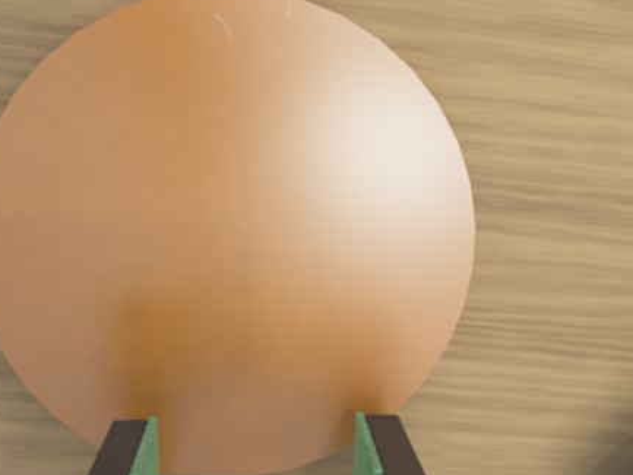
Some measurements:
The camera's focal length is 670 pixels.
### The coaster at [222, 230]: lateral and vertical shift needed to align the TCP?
Approximately 0.2 in to the left and 1.8 in up.

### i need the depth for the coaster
Somewhere near 5.0 in.

